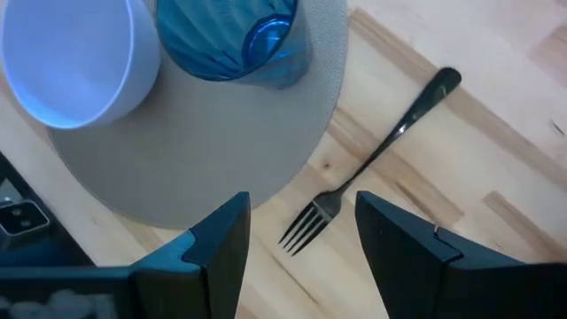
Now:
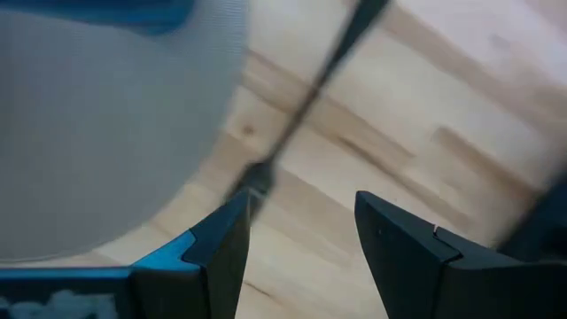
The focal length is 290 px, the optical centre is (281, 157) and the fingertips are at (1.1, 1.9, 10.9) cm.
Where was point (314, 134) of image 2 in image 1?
[377, 177]
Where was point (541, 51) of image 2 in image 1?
out of view
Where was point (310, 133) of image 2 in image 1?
[373, 176]
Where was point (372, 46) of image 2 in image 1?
[437, 119]
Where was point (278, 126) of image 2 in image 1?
[349, 167]
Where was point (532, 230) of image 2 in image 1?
out of view
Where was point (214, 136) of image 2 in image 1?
[299, 164]
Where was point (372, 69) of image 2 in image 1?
[436, 136]
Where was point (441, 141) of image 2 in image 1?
[491, 204]
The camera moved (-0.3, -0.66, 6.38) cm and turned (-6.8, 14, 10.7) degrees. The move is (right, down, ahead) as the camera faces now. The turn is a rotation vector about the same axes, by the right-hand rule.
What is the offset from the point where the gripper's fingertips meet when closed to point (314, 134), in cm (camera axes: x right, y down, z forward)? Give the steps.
In image 1: (377, 177)
Lens distortion: small, but the shift is too small to rely on once the turn is undone
Depth ≈ 20.0 cm
Right of the camera = (x − centre x) × depth / focal length = (314 − 281) × 20.0 / 290 = 2.3 cm
Down from the camera = (y − centre y) × depth / focal length = (134 − 157) × 20.0 / 290 = -1.6 cm
Offset = (right, down, depth) − fingertips = (2.3, -1.6, 20.0) − (1.1, 1.9, 10.9) = (1.2, -3.5, 9.1) cm
Between the fingers? no
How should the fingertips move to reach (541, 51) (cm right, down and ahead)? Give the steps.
In image 1: out of view, so can't triangulate
Depth ≈ 18.7 cm
Right of the camera ≈ 17.0 cm
Down from the camera ≈ -6.9 cm
Offset = (right, down, depth) − fingertips = (17.0, -6.9, 18.7) − (1.1, 1.9, 10.9) = (15.9, -8.8, 7.8) cm
Between the fingers? no
